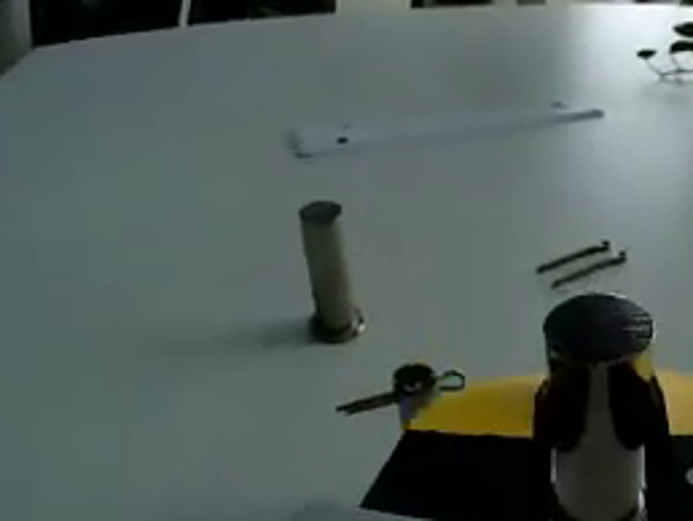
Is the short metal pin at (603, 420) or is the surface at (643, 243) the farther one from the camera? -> surface at (643, 243)
